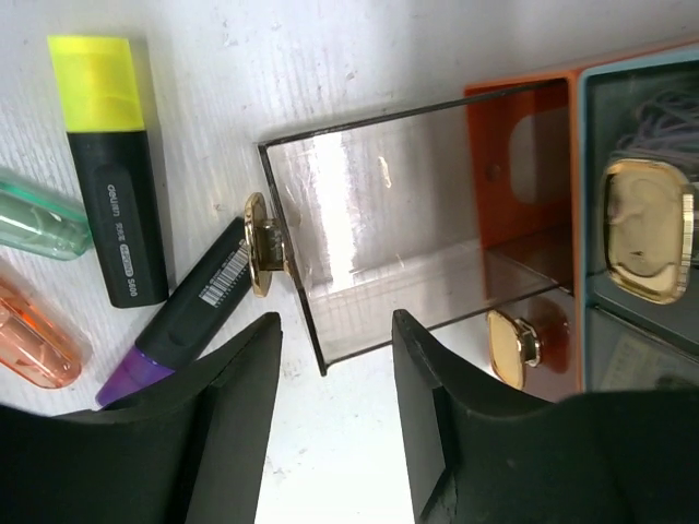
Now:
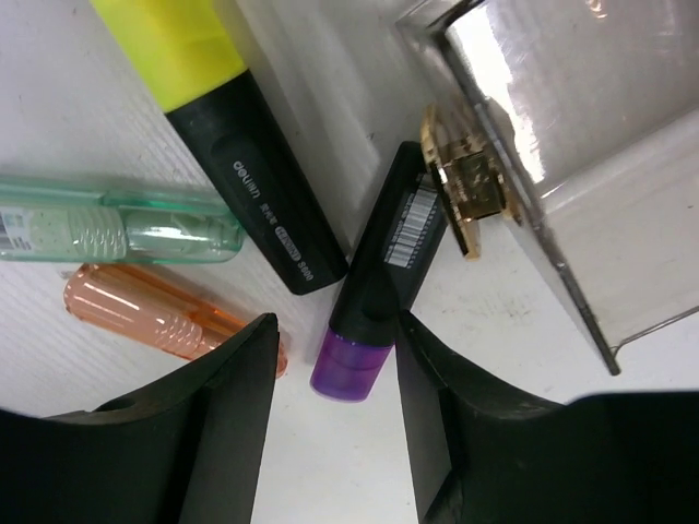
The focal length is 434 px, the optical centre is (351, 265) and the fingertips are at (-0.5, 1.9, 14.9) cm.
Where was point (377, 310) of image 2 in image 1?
[180, 337]
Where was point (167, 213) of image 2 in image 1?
[30, 205]
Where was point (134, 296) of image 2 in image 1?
out of view
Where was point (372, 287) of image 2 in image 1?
[183, 316]
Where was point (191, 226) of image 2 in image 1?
[47, 221]
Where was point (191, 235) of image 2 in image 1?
[43, 228]
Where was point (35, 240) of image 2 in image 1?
out of view
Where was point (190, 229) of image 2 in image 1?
[45, 224]
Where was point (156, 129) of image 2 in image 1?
[50, 141]
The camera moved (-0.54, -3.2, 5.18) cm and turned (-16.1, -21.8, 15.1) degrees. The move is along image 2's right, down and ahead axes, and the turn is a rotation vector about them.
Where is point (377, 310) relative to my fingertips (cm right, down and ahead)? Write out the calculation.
In image 1: (180, 337)
Lens distortion: small
With the camera's turn undone = (180, 337) rotated by (16.1, 21.8, -15.1) degrees = (360, 231)
Disparity in y = 231 - 310 = -79 px
Pixels from centre = 231 - 265 = -34 px
Depth = (focal length * move down - pixels from centre * move ahead) / disparity = (434 * (-3.2) - (-34) * 5.18) / (-79) = (-1388.8 - (-176.12)) / (-79) = -1212.68 / (-79) = 15.4 cm
Right of the camera = (x - centre x) * depth / focal length = (377 - 351) * 15.4 / 434 = 0.9 cm
Down from the camera = (y - centre y) * depth / focal length = (310 - 265) * 15.4 / 434 = 1.6 cm
From the fingertips = (right, down, depth) - fingertips = (0.9, 1.6, 15.4) - (-0.5, 1.9, 14.9) = (1.4, -0.3, 0.5) cm
Would closing now pinch that exact spot? yes
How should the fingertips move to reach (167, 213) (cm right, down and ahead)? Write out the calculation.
In image 1: (30, 205)
Lens distortion: small
With the camera's turn undone = (30, 205) rotated by (16.1, 21.8, -15.1) degrees = (209, 153)
Disparity in y = 153 - 213 = -60 px
Pixels from centre = 153 - 265 = -112 px
Depth = (focal length * move down - pixels from centre * move ahead) / disparity = (434 * (-3.2) - (-112) * 5.18) / (-60) = (-1388.8 - (-580.16)) / (-60) = -808.64 / (-60) = 13.5 cm
Right of the camera = (x - centre x) * depth / focal length = (167 - 351) * 13.5 / 434 = -5.7 cm
Down from the camera = (y - centre y) * depth / focal length = (213 - 265) * 13.5 / 434 = -1.6 cm
From the fingertips = (right, down, depth) - fingertips = (-5.7, -1.6, 13.5) - (-0.5, 1.9, 14.9) = (-5.2, -3.5, -1.4) cm
Would closing now pinch that exact spot? no
